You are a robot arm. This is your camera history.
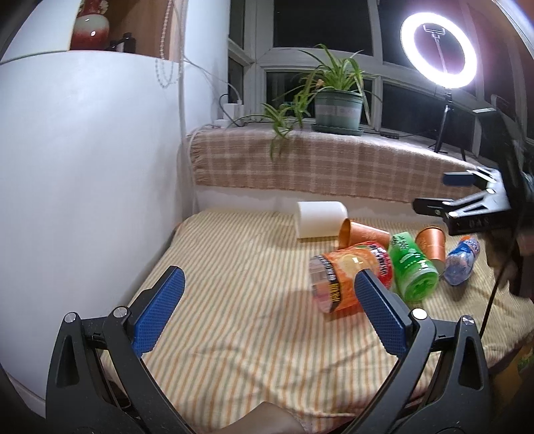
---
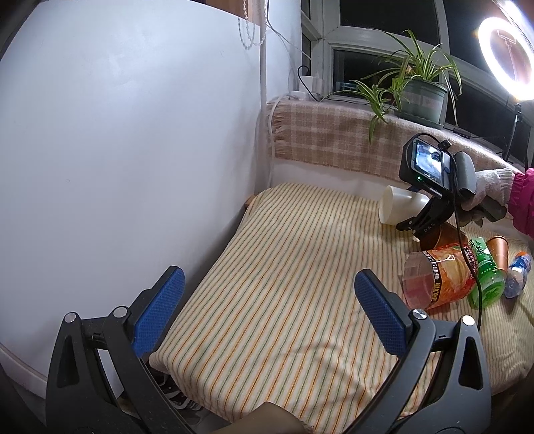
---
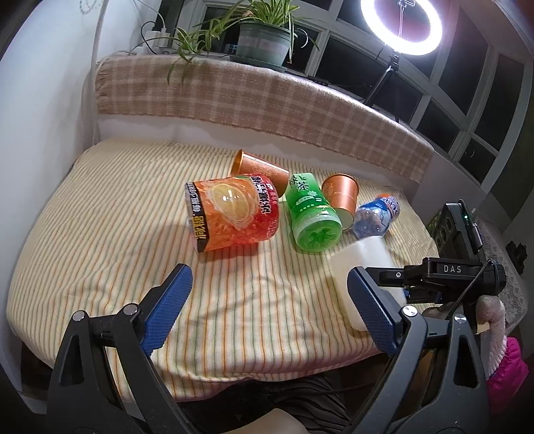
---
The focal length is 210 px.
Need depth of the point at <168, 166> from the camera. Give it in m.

0.340 meters.

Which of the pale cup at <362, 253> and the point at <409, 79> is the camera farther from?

The point at <409, 79>.

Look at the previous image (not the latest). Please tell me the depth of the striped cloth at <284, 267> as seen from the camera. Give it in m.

0.282 meters.

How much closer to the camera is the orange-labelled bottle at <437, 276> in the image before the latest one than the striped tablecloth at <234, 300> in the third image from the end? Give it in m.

0.106 meters.

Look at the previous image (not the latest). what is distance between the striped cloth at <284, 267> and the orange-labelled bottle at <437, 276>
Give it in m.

0.206 meters.

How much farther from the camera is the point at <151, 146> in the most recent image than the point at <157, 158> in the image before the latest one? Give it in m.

0.149 meters.

